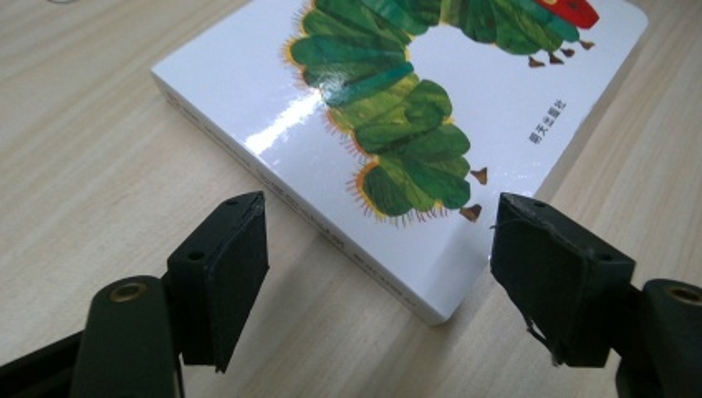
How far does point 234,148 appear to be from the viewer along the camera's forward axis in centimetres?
12.4

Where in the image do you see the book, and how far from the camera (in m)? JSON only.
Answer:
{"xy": [398, 108], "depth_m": 0.129}

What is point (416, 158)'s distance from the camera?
0.123m

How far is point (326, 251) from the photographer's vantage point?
12.2cm

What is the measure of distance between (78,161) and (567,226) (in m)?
0.153

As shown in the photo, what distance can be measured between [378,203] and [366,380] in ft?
0.176

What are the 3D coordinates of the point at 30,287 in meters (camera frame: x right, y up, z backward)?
(-0.098, -0.027, -0.109)

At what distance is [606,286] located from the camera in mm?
64

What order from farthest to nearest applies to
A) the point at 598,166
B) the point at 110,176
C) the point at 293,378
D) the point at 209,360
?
the point at 598,166, the point at 110,176, the point at 293,378, the point at 209,360

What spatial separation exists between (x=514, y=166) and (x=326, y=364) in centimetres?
9.1

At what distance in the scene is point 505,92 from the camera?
0.457 ft

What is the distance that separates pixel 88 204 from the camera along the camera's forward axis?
4.78 inches

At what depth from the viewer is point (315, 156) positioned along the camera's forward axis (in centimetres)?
11.8

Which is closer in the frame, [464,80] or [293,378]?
[293,378]

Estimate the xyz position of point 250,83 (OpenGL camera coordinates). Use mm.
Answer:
(-36, 41, -127)

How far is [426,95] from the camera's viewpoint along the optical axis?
0.438ft

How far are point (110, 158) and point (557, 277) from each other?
5.66 inches

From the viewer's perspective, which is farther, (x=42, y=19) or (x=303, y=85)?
(x=42, y=19)
